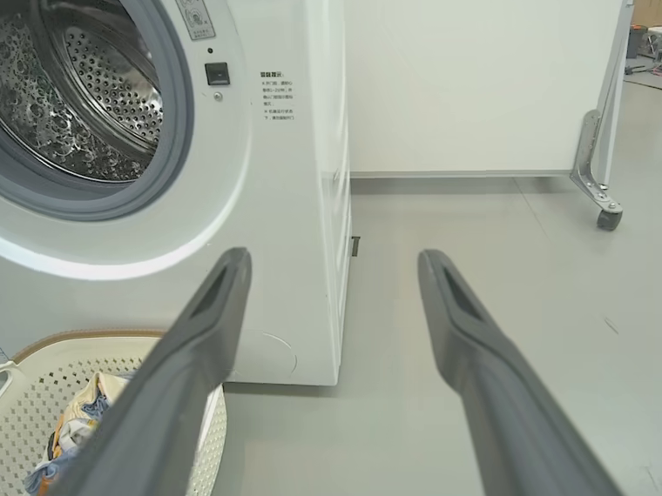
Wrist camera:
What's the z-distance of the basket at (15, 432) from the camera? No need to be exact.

That's 0.51 meters.

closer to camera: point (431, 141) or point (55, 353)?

The nearer one is point (55, 353).

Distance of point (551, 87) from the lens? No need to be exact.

Estimated at 0.95 meters.

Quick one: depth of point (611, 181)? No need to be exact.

Estimated at 1.14 meters.

